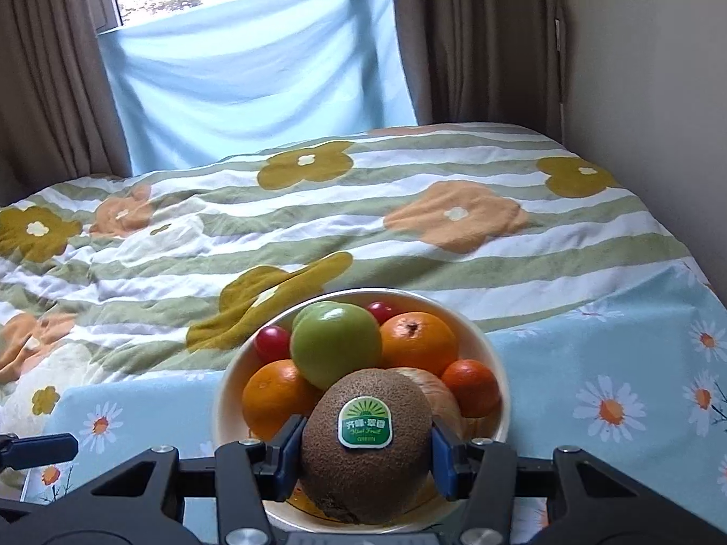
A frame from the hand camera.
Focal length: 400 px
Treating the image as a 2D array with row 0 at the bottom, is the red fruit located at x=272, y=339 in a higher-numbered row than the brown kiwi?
Yes

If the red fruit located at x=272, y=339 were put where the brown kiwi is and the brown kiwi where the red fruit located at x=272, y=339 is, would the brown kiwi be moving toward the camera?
No

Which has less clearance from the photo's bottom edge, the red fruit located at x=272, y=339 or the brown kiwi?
The brown kiwi

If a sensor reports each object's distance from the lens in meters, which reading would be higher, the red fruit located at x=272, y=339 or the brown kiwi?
The red fruit

